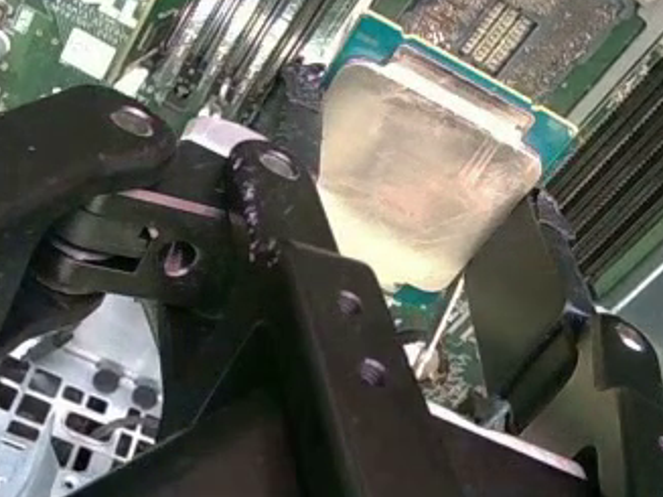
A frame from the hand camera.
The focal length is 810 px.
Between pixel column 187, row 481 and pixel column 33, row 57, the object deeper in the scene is pixel column 33, row 57.
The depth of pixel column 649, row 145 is 24 centimetres.
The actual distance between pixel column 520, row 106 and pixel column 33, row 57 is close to 15 centimetres.
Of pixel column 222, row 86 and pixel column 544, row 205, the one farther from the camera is pixel column 222, row 86.
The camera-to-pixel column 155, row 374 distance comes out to 33 centimetres.
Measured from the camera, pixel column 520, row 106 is 14 centimetres away.
